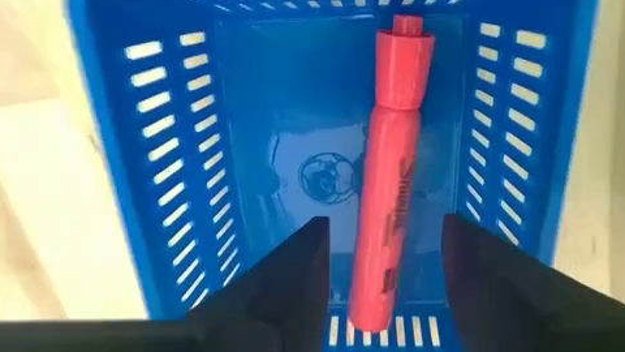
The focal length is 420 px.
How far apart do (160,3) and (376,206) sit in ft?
0.29

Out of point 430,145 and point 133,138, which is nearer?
point 133,138

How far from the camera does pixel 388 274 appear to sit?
0.516ft

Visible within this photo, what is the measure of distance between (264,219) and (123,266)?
0.243ft

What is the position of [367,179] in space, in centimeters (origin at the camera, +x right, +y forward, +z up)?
(1.9, 14.6, -0.1)

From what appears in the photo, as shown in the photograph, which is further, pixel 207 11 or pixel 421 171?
pixel 421 171

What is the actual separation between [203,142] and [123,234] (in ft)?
0.24

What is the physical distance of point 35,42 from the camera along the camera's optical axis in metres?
0.16

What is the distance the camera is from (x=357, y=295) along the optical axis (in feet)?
0.54

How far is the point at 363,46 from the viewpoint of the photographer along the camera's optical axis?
0.14 meters

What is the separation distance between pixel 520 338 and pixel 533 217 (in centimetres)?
5.4

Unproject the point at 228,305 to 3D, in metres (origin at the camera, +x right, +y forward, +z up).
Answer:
(-0.012, 0.063, -0.019)

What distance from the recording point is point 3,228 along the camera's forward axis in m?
0.20

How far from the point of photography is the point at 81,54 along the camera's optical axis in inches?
3.91

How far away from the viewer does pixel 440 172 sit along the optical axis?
0.525 feet

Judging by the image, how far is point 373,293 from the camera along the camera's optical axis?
0.528 ft

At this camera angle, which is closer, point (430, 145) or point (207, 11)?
point (207, 11)
